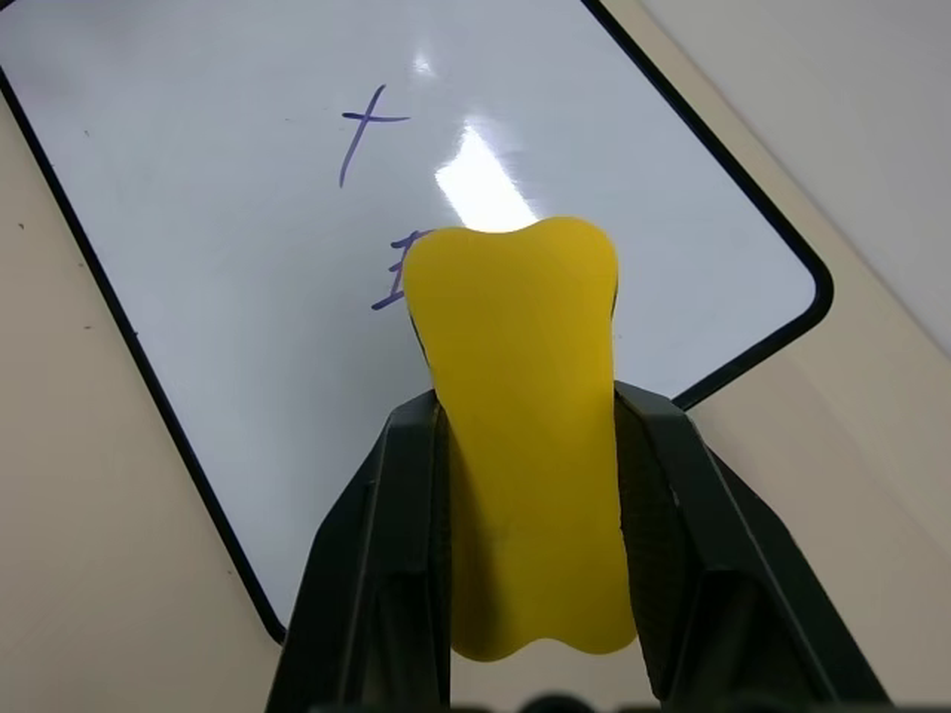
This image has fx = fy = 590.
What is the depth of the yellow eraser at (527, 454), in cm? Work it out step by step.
Real size ≈ 6.2 cm
Edges: (506, 233), (545, 637)
Size in the image = √((545 − 506)² + (637 − 233)²) = 406 px
Depth = focal length × real size / size in the image = 590 × 6.2 / 406 = 9.0 cm
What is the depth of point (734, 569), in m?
0.06
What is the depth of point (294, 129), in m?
0.20
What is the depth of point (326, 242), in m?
0.20
